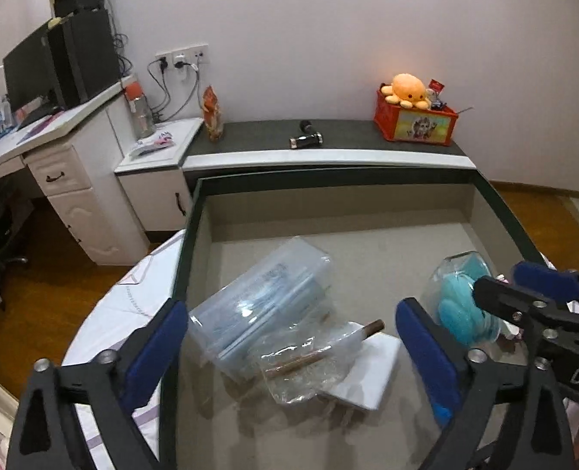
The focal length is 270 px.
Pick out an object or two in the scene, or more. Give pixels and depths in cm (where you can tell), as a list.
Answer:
- orange plush (407, 90): 83.7 cm
- brown stick (309, 355): 11.6 cm
- white desk (37, 144)
- white box (373, 368): 13.9 cm
- black massage gun (306, 140): 92.6 cm
- dark-topped low cabinet (339, 136): 101.0 cm

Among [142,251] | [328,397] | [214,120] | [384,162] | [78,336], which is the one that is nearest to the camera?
[328,397]

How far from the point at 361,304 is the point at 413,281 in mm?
52

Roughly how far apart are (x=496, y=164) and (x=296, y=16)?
1.457 metres

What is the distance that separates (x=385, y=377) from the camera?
0.134 meters

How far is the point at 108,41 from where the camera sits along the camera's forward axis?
2.245 feet

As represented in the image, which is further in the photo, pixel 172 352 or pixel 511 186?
pixel 511 186

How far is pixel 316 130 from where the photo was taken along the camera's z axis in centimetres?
104.5

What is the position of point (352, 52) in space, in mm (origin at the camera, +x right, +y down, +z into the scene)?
(267, -765, 905)

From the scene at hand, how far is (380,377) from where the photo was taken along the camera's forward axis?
13.5 cm

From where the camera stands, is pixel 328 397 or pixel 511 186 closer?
pixel 328 397

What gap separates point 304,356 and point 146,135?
1212mm

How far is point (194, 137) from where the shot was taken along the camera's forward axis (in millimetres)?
1049

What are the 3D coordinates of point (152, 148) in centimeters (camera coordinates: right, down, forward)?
(-53.6, -33.4, 90.3)

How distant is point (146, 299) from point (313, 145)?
86.1cm

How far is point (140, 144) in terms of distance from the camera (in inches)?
37.80

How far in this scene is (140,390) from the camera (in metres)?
0.065

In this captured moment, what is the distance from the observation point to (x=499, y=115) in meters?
1.043
